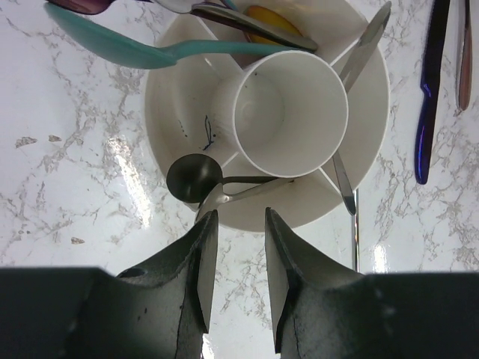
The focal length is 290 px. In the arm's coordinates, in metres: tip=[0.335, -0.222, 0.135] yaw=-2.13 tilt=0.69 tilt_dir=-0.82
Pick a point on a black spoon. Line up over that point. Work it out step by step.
Black spoon: at (195, 179)
Where the gripper would land: (227, 195)
Error right in the picture ≈ -0.021 m
Error up in the picture ≈ 0.017 m
Picture right, in the arm's axes = (cos(yaw), sin(yaw)) = (cos(-2.13), sin(-2.13)) = (-0.531, -0.848)
Picture up, in the arm's axes = (-sin(yaw), cos(yaw)) = (0.848, -0.531)
Move = error right × picture right + error up × picture up = -0.021 × (-0.531, -0.848) + 0.017 × (0.848, -0.531) = (0.026, 0.009) m
New position = tip + move = (0.335, -0.222) + (0.026, 0.009) = (0.361, -0.213) m
Length of the move = √(0.026² + 0.009²) = 0.028 m
Already lined up (within 0.02 m)? 0.028 ≥ 0.02, so no
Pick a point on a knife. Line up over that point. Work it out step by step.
Knife: at (426, 112)
Where the gripper would land: (227, 195)
Error right in the picture ≈ 0.217 m
Error up in the picture ≈ 0.053 m
Picture right, in the arm's axes = (cos(yaw), sin(yaw)) = (cos(-2.13), sin(-2.13)) = (-0.531, -0.848)
Picture up, in the arm's axes = (-sin(yaw), cos(yaw)) = (0.848, -0.531)
Move = error right × picture right + error up × picture up = 0.217 × (-0.531, -0.848) + 0.053 × (0.848, -0.531) = (-0.070, -0.212) m
New position = tip + move = (0.335, -0.222) + (-0.070, -0.212) = (0.265, -0.434) m
Length of the move = √((-0.070)² + (-0.212)²) = 0.223 m
Already lined up (within 0.02 m)? 0.223 ≥ 0.02, so no
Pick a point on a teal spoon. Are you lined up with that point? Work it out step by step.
Teal spoon: at (150, 52)
Where the gripper would land: (227, 195)
Error right in the picture ≈ -0.036 m
Error up in the picture ≈ 0.069 m
Picture right, in the arm's axes = (cos(yaw), sin(yaw)) = (cos(-2.13), sin(-2.13)) = (-0.531, -0.848)
Picture up, in the arm's axes = (-sin(yaw), cos(yaw)) = (0.848, -0.531)
Move = error right × picture right + error up × picture up = -0.036 × (-0.531, -0.848) + 0.069 × (0.848, -0.531) = (0.078, -0.006) m
New position = tip + move = (0.335, -0.222) + (0.078, -0.006) = (0.413, -0.228) m
Length of the move = √(0.078² + (-0.006)²) = 0.078 m
Lined up (within 0.02 m)? 0.078 ≥ 0.02, so no
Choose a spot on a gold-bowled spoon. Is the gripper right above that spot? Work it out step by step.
Gold-bowled spoon: at (273, 18)
Where the gripper would land: (227, 195)
Error right in the picture ≈ 0.036 m
Error up in the picture ≈ 0.114 m
Picture right, in the arm's axes = (cos(yaw), sin(yaw)) = (cos(-2.13), sin(-2.13)) = (-0.531, -0.848)
Picture up, in the arm's axes = (-sin(yaw), cos(yaw)) = (0.848, -0.531)
Move = error right × picture right + error up × picture up = 0.036 × (-0.531, -0.848) + 0.114 × (0.848, -0.531) = (0.078, -0.091) m
New position = tip + move = (0.335, -0.222) + (0.078, -0.091) = (0.413, -0.313) m
Length of the move = √(0.078² + (-0.091)²) = 0.120 m
Lined up (within 0.02 m)? 0.120 ≥ 0.02, so no
